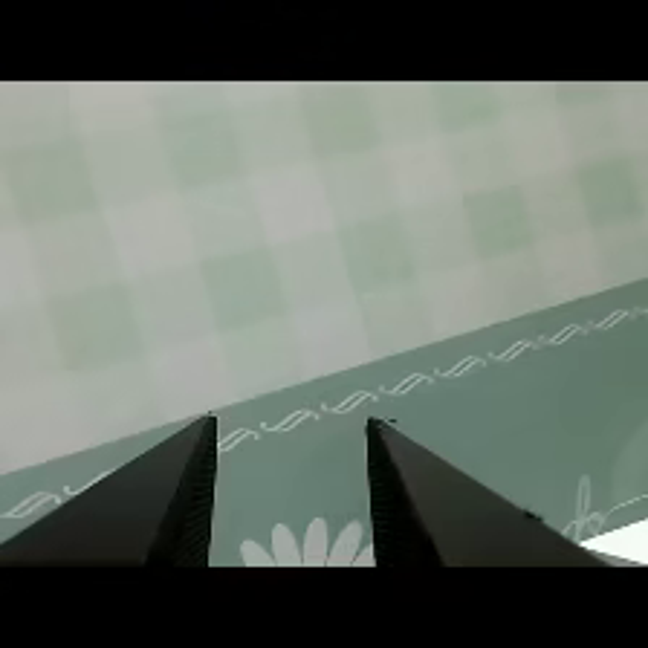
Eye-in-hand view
Prompt: Using depth, how far is the spot at pixel <386, 406> from the spot at pixel <114, 160> (m)?
Response: 0.193 m.

Prompt: How far does the camera sit from the spot at pixel <588, 504> (m)?
Response: 0.421 m.

Prompt: Find which of the spot at pixel <21, 186> and the spot at pixel <429, 331> lies farther from the camera.
Response: The spot at pixel <429, 331>.

Prompt: What depth does the camera see the spot at pixel <597, 313> at (m)?
Response: 0.422 m.

Prompt: Tell me if the spot at pixel <114, 160> is beyond 0.2 m from the camera. Write 1 for yes and 0 for no.
Response: 1

Prompt: From this vantage point, how far off is the spot at pixel <261, 163> (m)?
Response: 0.369 m.

Prompt: What is the distance between the camera and the spot at pixel <386, 406> (m)?
Response: 0.386 m.

